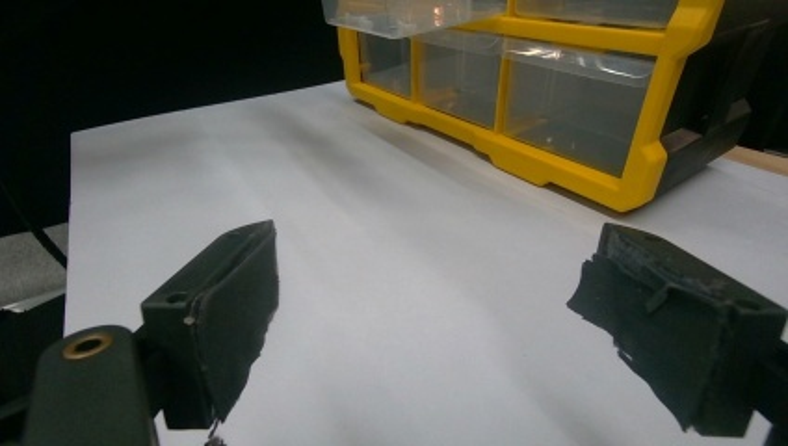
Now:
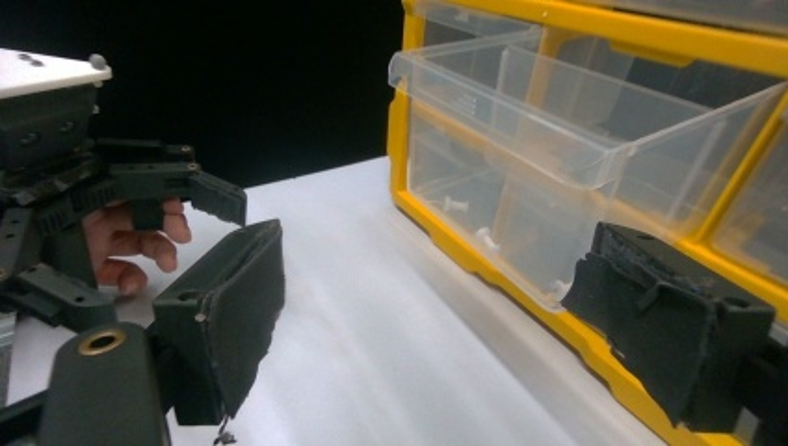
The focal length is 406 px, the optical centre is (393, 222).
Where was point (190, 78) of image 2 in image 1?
[193, 35]
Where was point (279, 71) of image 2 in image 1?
[265, 28]
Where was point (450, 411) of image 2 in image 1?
[372, 179]
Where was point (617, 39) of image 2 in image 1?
out of view
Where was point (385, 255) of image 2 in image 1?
[341, 122]
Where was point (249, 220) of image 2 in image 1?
[240, 115]
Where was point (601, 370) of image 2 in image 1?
[483, 148]
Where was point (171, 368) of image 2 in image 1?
on the gripper
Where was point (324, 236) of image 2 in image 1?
[295, 118]
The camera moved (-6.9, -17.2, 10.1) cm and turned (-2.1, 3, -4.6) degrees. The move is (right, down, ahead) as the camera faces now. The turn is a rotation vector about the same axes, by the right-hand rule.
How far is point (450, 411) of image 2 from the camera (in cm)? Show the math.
In image 1: (372, 179)
Lens distortion: small
Without the rotation = (372, 179) rotated by (2.1, -3, 4.6) degrees = (355, 161)
Parallax in y = 161 − 411 = -250 px
Pixels from centre = 161 − 222 = -61 px
Depth = (focal length × move down − pixels from centre × move ahead) ÷ parallax = (406 × (-17.2) − (-61) × 10.1) ÷ (-250) = (-6983.2 − (-616.1)) ÷ (-250) = -6367.1 ÷ (-250) = 25.5 cm
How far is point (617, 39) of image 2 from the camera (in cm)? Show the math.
In image 1: out of view, so can't triangulate
Estimated depth ≈ 20.6 cm
